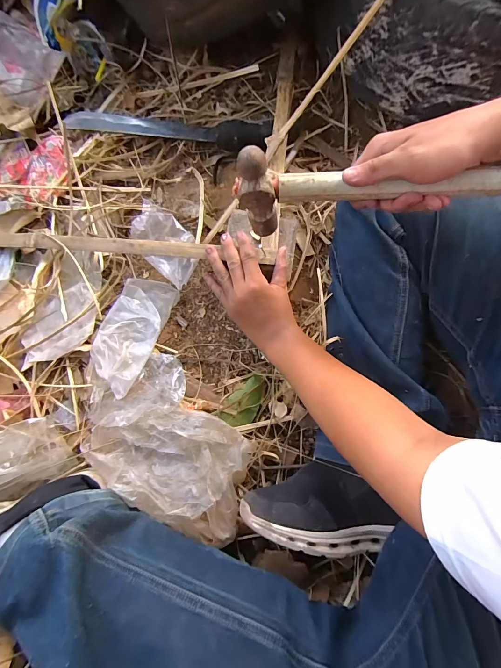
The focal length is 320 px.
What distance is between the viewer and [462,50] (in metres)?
0.40

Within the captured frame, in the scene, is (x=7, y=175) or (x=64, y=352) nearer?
(x=64, y=352)

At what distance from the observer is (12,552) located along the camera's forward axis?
13.43 inches

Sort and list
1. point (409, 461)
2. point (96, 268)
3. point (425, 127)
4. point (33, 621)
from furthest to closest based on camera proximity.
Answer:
point (96, 268) → point (33, 621) → point (425, 127) → point (409, 461)

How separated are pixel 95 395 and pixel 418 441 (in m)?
0.38

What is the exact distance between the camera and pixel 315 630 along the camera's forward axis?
0.31m

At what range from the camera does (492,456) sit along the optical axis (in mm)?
202

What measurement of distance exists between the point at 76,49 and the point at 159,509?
0.78m

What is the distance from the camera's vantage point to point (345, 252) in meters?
0.44

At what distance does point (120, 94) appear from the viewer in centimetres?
59.2

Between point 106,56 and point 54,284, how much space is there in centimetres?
43.1

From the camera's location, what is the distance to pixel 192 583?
13.14 inches

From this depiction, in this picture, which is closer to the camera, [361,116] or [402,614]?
[402,614]

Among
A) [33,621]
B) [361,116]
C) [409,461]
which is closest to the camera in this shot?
[409,461]

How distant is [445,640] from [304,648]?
0.12 m

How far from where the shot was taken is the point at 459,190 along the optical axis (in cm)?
28.2

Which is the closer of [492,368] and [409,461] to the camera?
[409,461]

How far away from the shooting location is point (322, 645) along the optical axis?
29.5cm

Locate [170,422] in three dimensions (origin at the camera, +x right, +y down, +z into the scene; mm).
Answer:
(-101, 113, 420)

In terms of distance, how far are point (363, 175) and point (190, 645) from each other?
0.46m

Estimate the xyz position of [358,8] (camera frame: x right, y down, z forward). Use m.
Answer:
(0.149, -0.449, 0.432)

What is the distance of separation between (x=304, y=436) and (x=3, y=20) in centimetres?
91.5

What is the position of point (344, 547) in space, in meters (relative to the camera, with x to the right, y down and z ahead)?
(0.104, 0.234, 0.359)
